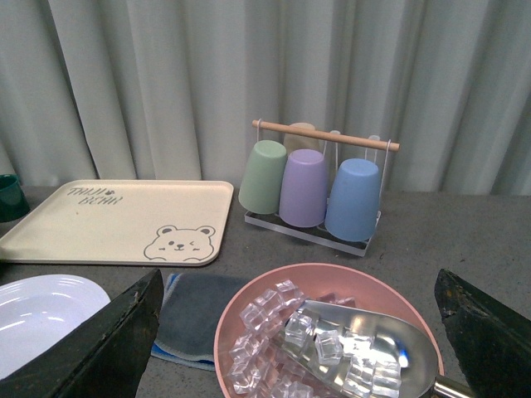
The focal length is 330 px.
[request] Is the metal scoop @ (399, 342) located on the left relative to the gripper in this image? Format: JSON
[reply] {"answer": false}
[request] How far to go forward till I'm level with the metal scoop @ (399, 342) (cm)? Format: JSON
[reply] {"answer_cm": 11.8}
